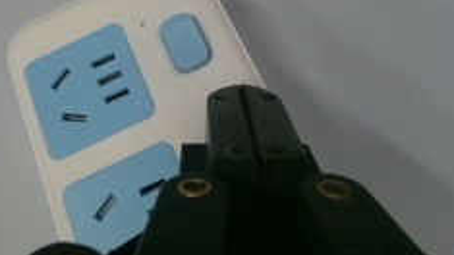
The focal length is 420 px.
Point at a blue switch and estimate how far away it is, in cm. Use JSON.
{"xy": [186, 41], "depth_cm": 12.5}
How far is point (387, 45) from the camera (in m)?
0.146
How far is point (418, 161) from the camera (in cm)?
13.3
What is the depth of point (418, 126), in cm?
13.6
